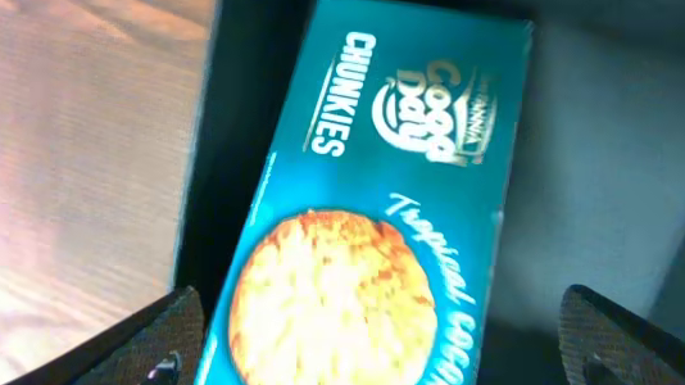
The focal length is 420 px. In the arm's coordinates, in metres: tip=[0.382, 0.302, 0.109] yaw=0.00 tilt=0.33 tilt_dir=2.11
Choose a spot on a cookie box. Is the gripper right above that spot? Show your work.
Cookie box: pixel (379, 220)
Where the gripper would land: (392, 267)
Offset right in the picture ≈ -0.005 m
Offset up in the picture ≈ 0.013 m
Picture right, in the arm's axes = (cos(yaw), sin(yaw)) = (cos(0.00), sin(0.00)) = (1.000, 0.000)
Picture up, in the arm's axes = (-sin(yaw), cos(yaw)) = (0.000, 1.000)
Move = offset right × picture right + offset up × picture up = -0.005 × (1.000, 0.000) + 0.013 × (0.000, 1.000) = (-0.005, 0.013) m
Target = tip + move = (0.382, 0.302) + (-0.005, 0.013) = (0.377, 0.315) m
Distance to move = √((-0.005)² + 0.013²) = 0.014 m
Lined up (within 0.02 m)? 0.014 < 0.02, so yes
